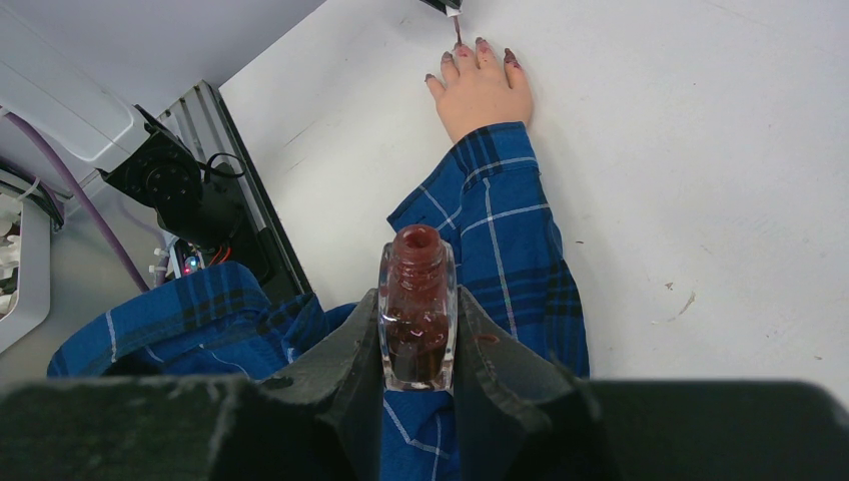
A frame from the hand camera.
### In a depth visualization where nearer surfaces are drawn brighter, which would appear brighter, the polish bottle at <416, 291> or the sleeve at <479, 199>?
The polish bottle.

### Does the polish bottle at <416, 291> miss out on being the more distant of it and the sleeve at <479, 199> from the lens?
Yes.

